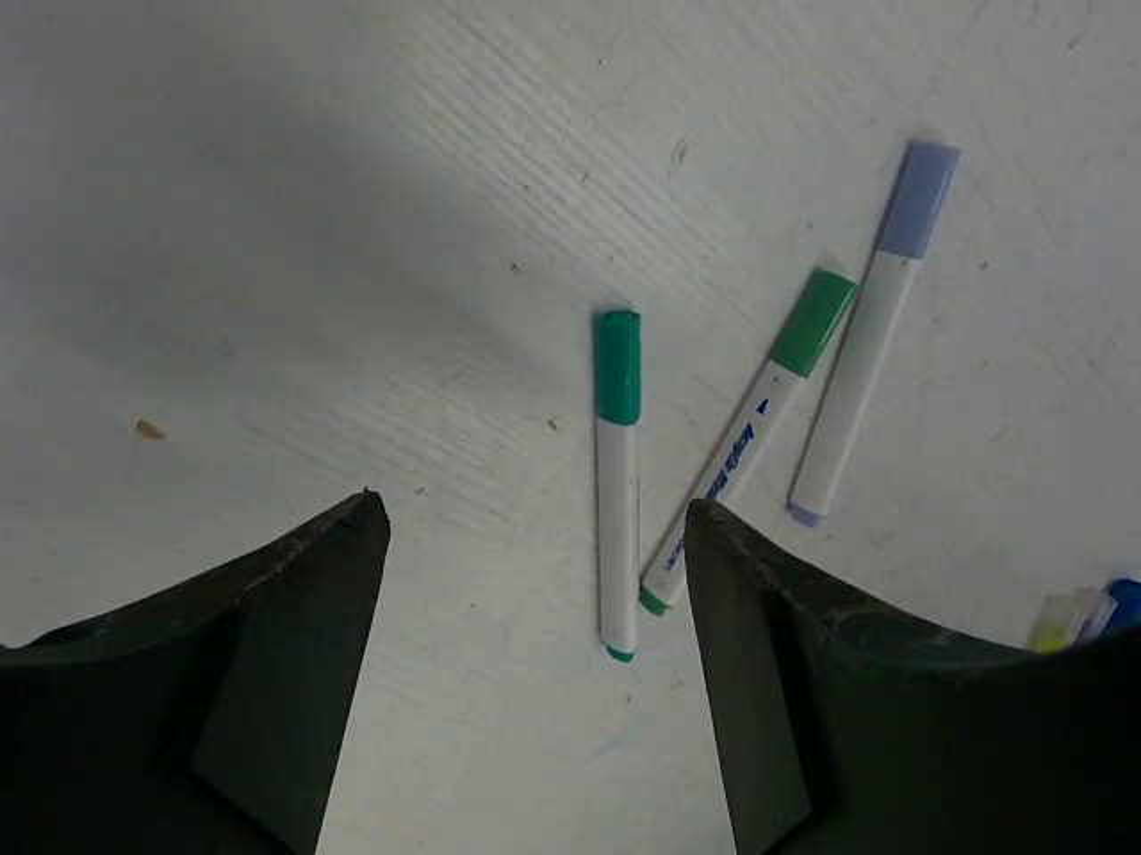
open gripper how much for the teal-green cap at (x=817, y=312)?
0.5 inches
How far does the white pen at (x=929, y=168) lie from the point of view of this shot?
7.6 inches
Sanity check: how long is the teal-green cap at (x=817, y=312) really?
1.2 inches
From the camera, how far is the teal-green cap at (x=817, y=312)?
8.1 inches
